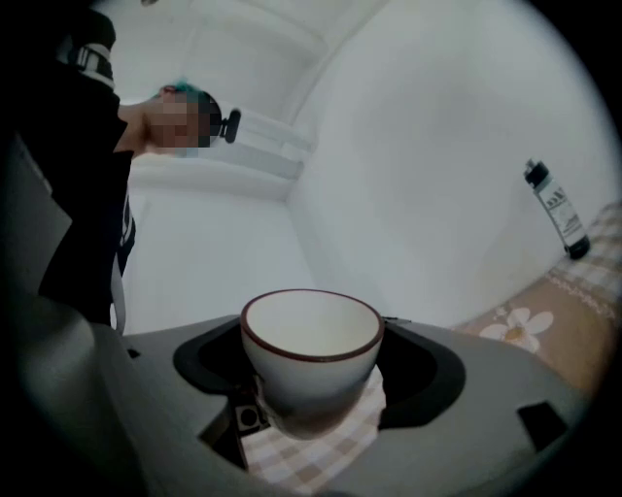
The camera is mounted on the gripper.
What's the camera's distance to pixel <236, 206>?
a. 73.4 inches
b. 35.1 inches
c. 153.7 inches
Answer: b. 35.1 inches
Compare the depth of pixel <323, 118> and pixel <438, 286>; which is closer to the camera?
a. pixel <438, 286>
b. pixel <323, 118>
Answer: a. pixel <438, 286>
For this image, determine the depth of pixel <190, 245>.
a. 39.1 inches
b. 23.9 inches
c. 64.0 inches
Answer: b. 23.9 inches
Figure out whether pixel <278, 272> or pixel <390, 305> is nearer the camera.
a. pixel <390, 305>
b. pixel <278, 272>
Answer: a. pixel <390, 305>
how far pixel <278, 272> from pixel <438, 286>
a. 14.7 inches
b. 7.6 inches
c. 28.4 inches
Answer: c. 28.4 inches
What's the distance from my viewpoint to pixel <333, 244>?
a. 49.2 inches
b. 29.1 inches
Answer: b. 29.1 inches
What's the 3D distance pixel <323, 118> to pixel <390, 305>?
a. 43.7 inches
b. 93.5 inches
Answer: a. 43.7 inches
